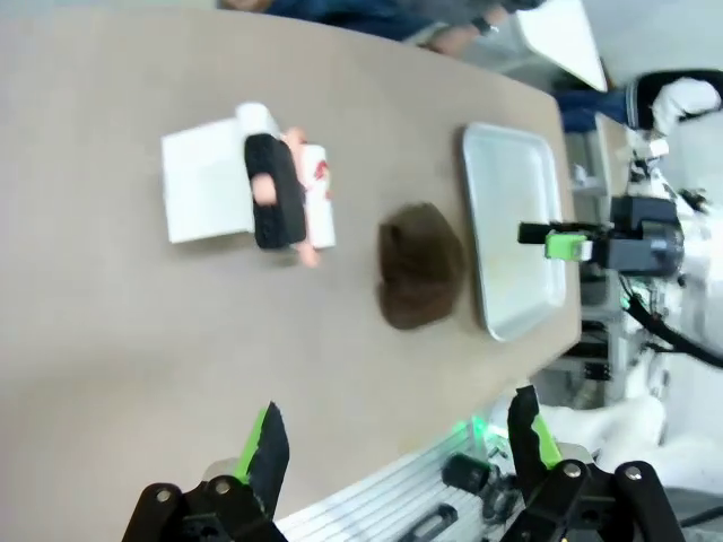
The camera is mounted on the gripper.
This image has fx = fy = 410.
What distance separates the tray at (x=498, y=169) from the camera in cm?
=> Relative to the camera, the tray at (x=498, y=169) sits at a depth of 68.4 centimetres.
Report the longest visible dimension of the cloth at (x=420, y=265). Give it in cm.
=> Measured along its longest side, the cloth at (x=420, y=265) is about 16.5 centimetres.
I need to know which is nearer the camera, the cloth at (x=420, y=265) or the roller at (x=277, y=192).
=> From the camera's viewpoint, the closer of the cloth at (x=420, y=265) and the roller at (x=277, y=192) is the roller.
